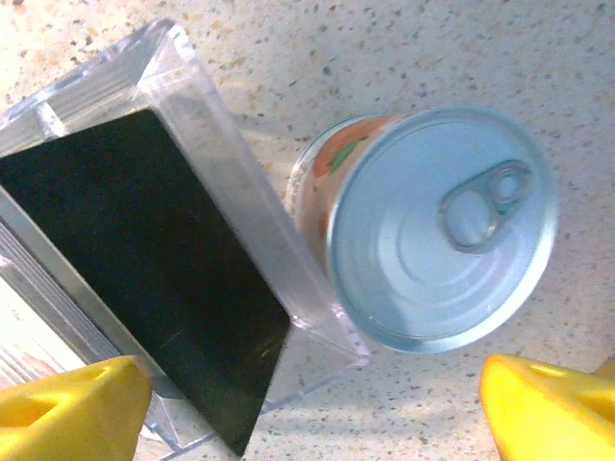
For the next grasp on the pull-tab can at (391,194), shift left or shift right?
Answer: right
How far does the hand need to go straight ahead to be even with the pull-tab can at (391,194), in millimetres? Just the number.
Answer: 30
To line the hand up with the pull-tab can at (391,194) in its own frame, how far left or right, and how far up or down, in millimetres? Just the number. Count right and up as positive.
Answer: 21, 36
